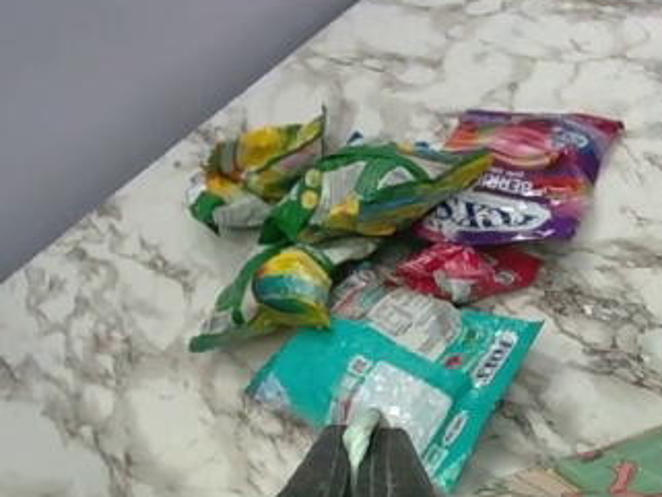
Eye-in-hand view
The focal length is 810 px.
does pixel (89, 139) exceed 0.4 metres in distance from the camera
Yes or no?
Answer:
Yes
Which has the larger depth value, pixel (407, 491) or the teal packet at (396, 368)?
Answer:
teal packet at (396, 368)
